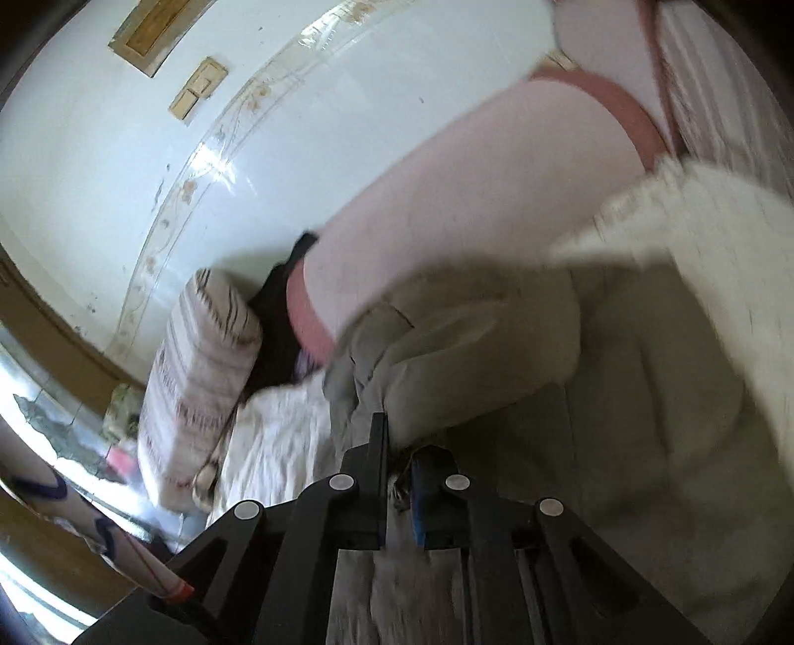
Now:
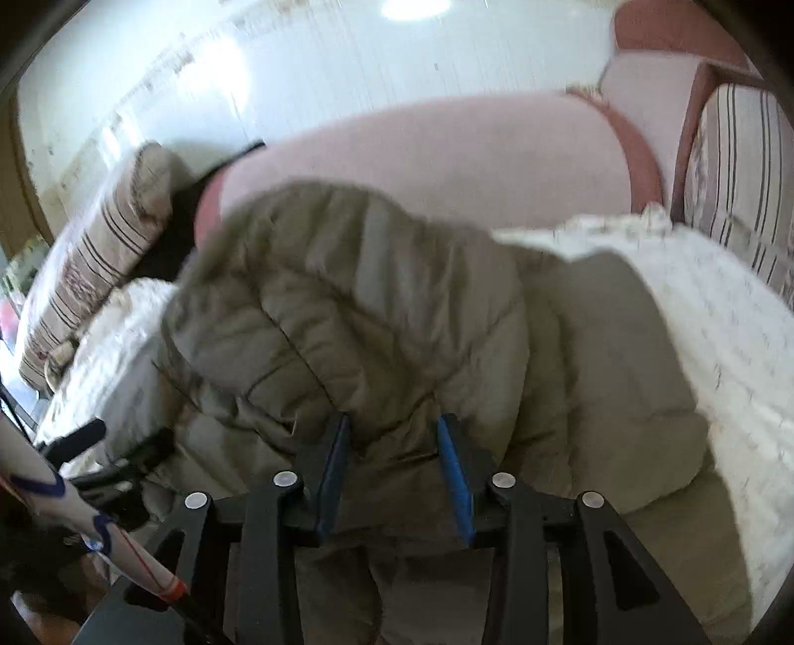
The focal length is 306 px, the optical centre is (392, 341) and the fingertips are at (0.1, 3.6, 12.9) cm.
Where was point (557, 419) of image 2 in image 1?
[645, 422]
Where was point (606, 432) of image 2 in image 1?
[678, 405]
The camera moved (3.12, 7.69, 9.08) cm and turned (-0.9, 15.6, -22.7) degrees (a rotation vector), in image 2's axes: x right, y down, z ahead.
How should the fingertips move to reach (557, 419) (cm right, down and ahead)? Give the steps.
In image 1: (645, 422)
Lens distortion: too large to triangulate
Depth by eye ≈ 11.8 cm
Right of the camera ≈ 7.3 cm
Down from the camera ≈ 3.5 cm
Offset = (right, down, depth) - fingertips = (7.3, 3.5, 11.8) - (0.1, 3.6, 12.9) = (7.2, -0.1, -1.1) cm
Would closing now pinch that exact spot? no
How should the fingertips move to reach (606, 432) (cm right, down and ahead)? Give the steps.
In image 1: (678, 405)
Lens distortion: too large to triangulate
Depth by eye ≈ 11.4 cm
Right of the camera ≈ 10.1 cm
Down from the camera ≈ 4.3 cm
Offset = (right, down, depth) - fingertips = (10.1, 4.3, 11.4) - (0.1, 3.6, 12.9) = (10.0, 0.7, -1.5) cm
Would closing now pinch that exact spot? no
